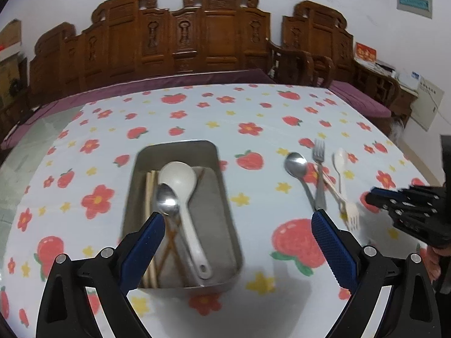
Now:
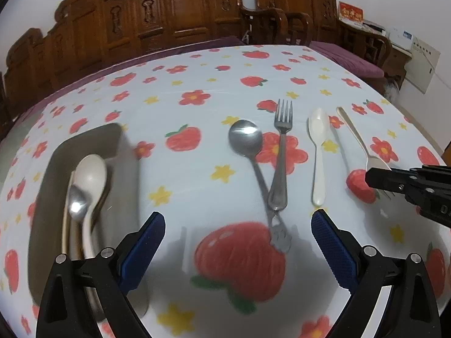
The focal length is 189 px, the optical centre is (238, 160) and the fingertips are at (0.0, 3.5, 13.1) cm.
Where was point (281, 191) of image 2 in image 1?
[321, 201]
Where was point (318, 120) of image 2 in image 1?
[340, 156]
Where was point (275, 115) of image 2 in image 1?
[312, 150]
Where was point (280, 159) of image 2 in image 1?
[319, 181]
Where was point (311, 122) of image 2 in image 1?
[335, 157]
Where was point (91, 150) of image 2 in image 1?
[176, 158]
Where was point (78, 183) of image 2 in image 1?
[167, 183]
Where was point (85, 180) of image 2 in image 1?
[173, 182]
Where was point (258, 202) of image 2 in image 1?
[308, 207]
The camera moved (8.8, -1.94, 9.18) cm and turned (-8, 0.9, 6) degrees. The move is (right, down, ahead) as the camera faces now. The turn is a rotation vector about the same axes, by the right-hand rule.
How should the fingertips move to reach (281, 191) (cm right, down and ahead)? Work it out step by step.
Same point in image 1: (321, 201)
Lens distortion: too large to triangulate
Estimated depth ≈ 18.6 cm
Right of the camera ≈ 4.3 cm
Down from the camera ≈ 3.2 cm
From the fingertips = (right, down, depth) − fingertips = (4.3, 3.2, 18.6) − (0.0, 3.5, 13.1) = (4.3, -0.3, 5.5) cm
Would closing now pinch that exact spot? no
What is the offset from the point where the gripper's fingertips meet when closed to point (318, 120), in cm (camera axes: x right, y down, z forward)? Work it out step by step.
Same point in image 1: (340, 156)
Lens distortion: too large to triangulate
Estimated depth ≈ 25.4 cm
Right of the camera ≈ 11.7 cm
Down from the camera ≈ -5.8 cm
From the fingertips = (right, down, depth) − fingertips = (11.7, -5.8, 25.4) − (0.0, 3.5, 13.1) = (11.7, -9.3, 12.3) cm
Would closing now pinch that exact spot? no
